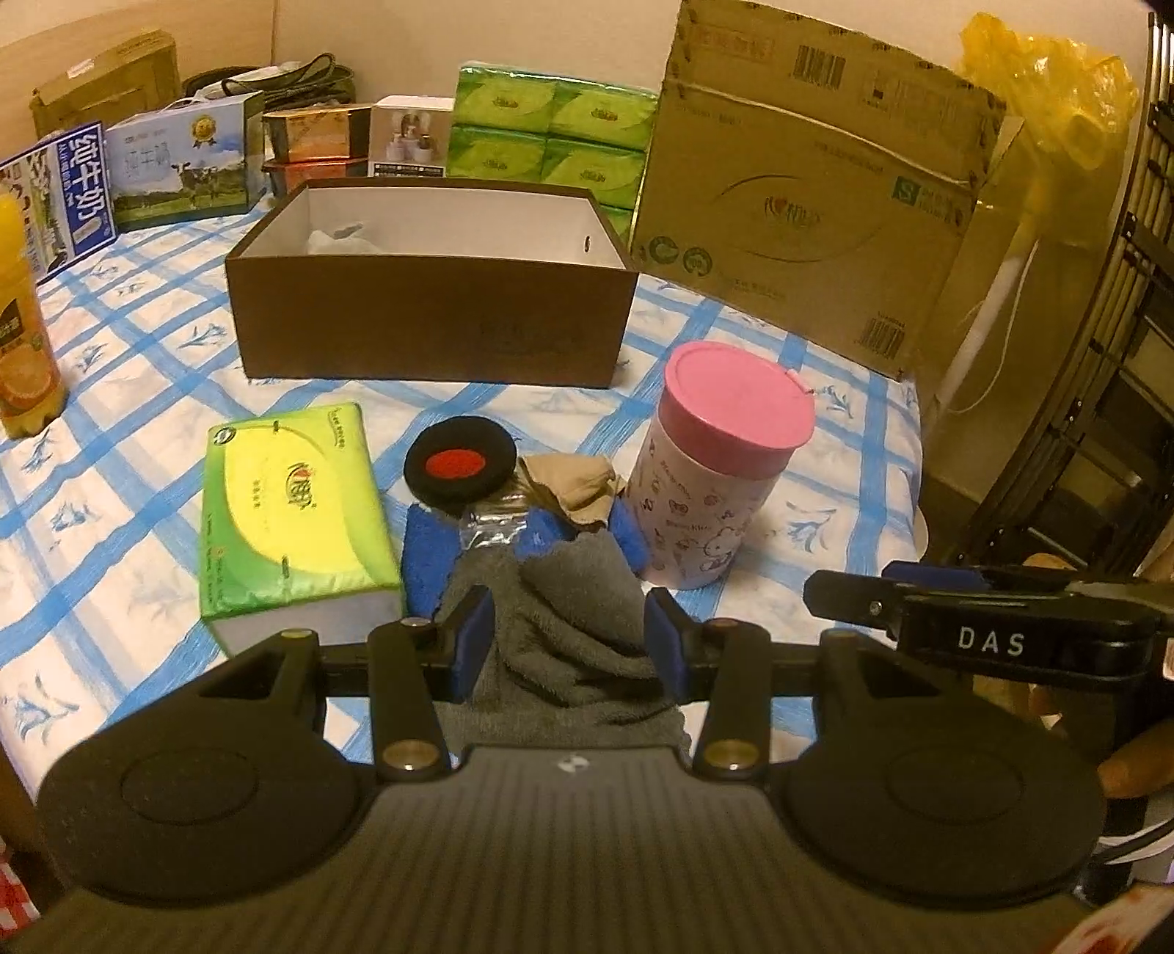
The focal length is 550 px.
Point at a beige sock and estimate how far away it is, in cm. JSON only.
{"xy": [573, 492], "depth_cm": 32.0}
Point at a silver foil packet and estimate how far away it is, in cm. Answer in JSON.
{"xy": [492, 525], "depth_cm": 34.5}
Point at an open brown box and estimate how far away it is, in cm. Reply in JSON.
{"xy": [434, 323], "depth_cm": 42.5}
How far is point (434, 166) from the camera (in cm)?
68.3
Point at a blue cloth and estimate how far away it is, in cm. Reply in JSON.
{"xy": [426, 558], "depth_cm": 32.3}
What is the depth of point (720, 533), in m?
0.315
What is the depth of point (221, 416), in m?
0.389
